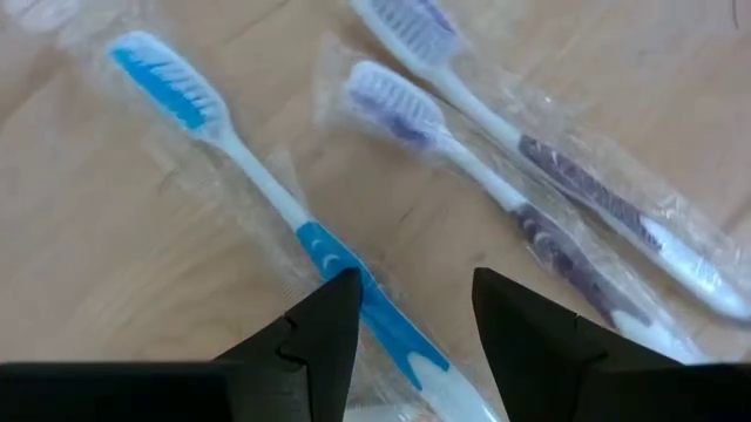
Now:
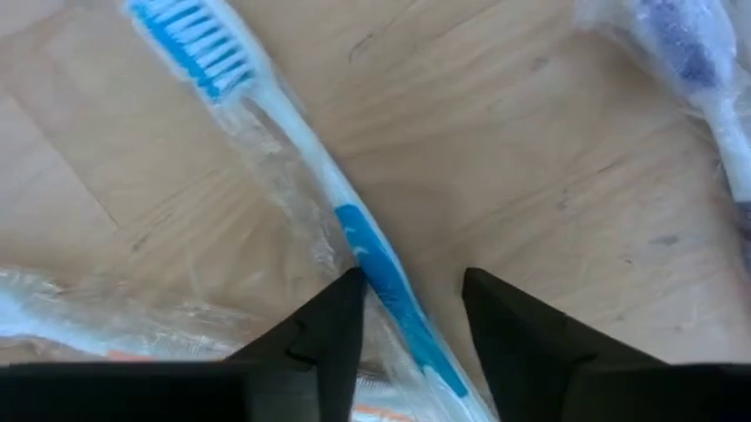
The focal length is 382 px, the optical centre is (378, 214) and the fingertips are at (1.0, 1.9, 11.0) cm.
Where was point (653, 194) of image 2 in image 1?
[450, 224]
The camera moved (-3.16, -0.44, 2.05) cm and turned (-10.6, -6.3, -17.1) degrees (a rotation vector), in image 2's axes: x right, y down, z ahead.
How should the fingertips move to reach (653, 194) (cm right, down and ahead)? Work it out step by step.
In image 1: (450, 224)
Lens distortion: small
Without the rotation = (450, 224) rotated by (10.6, 6.3, 17.1) degrees = (499, 181)
Disparity in x = 499 − 653 = -154 px
Pixels from centre = 499 − 378 = 121 px
Depth = (focal length × move right − pixels from centre × move ahead) / disparity = (382 × (-3.16) − 121 × 2.05) / (-154) = (-1207.12 − 248.05) / (-154) = -1455.17 / (-154) = 9.4 cm
Right of the camera = (x − centre x) × depth / focal length = (653 − 378) × 9.4 / 382 = 6.8 cm
Down from the camera = (y − centre y) × depth / focal length = (194 − 214) × 9.4 / 382 = -0.5 cm
Offset = (right, down, depth) − fingertips = (6.8, -0.5, 9.4) − (1.0, 1.9, 11.0) = (5.8, -2.4, -1.6) cm
Between the fingers? no
